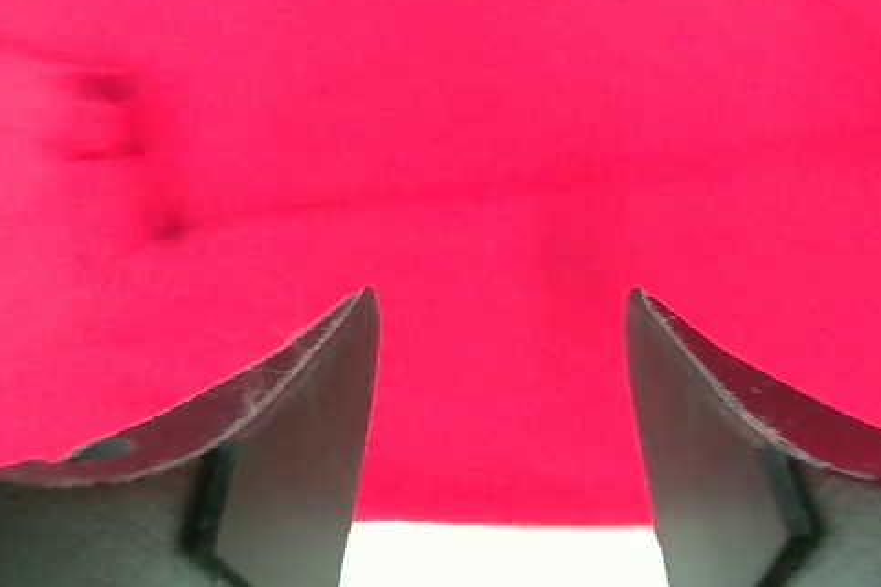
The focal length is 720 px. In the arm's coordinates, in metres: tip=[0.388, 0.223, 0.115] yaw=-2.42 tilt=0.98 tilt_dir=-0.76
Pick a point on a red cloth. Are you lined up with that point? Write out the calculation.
Red cloth: at (505, 50)
Where the gripper would land if it went straight down: (536, 304)
Offset right in the picture: about -0.009 m
Offset up in the picture: about 0.088 m
Picture right, in the arm's axes = (cos(yaw), sin(yaw)) = (cos(-2.42), sin(-2.42)) = (-0.751, -0.661)
Picture up, in the arm's axes = (-sin(yaw), cos(yaw)) = (0.661, -0.751)
Move = offset right * picture right + offset up * picture up = -0.009 * (-0.751, -0.661) + 0.088 * (0.661, -0.751) = (0.065, -0.060) m
New position = tip + move = (0.388, 0.223) + (0.065, -0.060) = (0.453, 0.163) m
Length of the move = sqrt(0.065^2 + (-0.060)^2) = 0.088 m
Lined up (within 0.02 m)? 0.088 >= 0.02, so no
